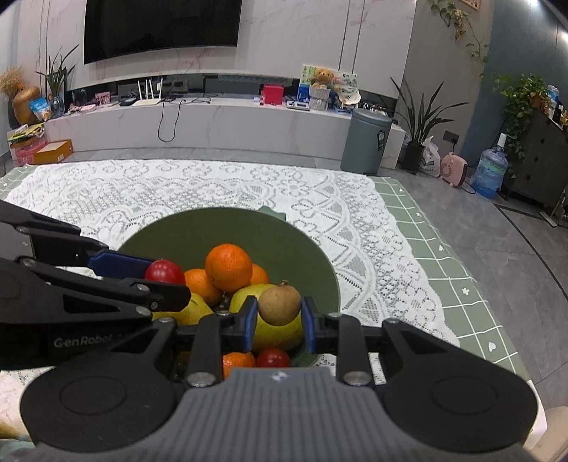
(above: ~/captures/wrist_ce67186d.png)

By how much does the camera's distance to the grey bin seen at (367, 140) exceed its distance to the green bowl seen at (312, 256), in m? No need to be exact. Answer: Around 1.2 m.
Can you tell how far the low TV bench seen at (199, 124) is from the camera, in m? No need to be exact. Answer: Around 1.6 m.
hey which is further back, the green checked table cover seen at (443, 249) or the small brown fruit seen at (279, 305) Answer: The green checked table cover.
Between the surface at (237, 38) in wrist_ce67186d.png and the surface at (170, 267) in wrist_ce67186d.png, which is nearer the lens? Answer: The surface at (170, 267) in wrist_ce67186d.png.
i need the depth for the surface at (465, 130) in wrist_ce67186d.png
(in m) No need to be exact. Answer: Around 1.8 m.
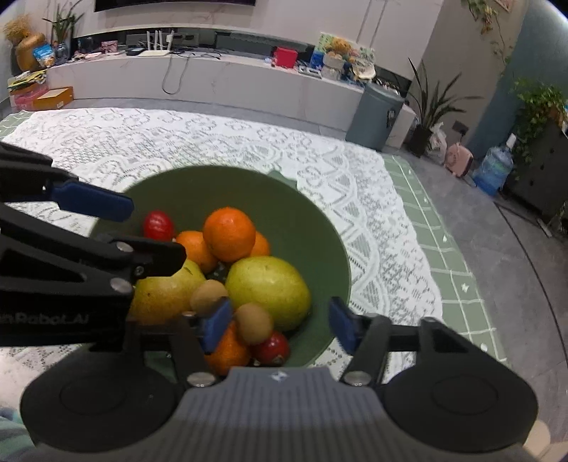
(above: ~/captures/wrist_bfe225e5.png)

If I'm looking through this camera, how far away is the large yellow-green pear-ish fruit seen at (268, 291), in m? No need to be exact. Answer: Around 0.2 m.
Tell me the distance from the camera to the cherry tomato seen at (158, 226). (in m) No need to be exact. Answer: Around 0.2 m.
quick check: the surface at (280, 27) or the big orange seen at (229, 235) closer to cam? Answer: The big orange seen at (229, 235).
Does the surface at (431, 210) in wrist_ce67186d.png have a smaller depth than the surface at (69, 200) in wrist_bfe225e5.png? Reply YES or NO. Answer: NO.
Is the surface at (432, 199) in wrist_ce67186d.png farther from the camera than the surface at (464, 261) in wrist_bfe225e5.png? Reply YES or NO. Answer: YES.
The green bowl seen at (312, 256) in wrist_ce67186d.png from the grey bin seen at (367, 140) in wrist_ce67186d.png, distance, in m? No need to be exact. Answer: Around 1.4 m.
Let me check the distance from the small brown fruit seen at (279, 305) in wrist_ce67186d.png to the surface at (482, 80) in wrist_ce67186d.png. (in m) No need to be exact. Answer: Around 2.6 m.
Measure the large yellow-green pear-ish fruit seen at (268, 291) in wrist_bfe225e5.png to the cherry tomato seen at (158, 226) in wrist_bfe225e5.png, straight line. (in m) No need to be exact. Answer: Around 0.1 m.
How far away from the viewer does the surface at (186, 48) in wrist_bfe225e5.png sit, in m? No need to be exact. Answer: Around 1.4 m.
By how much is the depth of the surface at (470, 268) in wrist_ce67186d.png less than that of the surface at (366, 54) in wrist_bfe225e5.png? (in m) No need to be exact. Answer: 0.4 m.
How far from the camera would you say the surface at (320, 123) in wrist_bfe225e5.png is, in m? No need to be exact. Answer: Around 1.6 m.
